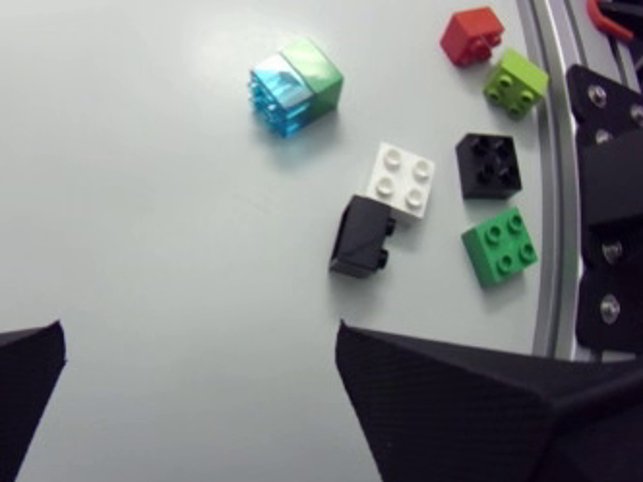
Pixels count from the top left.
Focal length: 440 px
> how far is pixel (576,215) from pixel (62,188) in real life
Taking depth into account, pixel (62,188) and pixel (576,215) are 289 millimeters apart.
> Is pixel (475,422) less than 45 millimeters from the camera? Write 1 for yes and 0 for no.
0
> Which of the two, pixel (372,60) or pixel (576,215), is further from the camera?
Checking pixel (372,60) against pixel (576,215), the farther from the camera turns out to be pixel (372,60).
> What's the depth of pixel (235,242) in this frame?
The depth at pixel (235,242) is 224 millimeters.
> depth from camera for pixel (574,241)
The distance from the camera to pixel (574,241) is 211 millimeters.
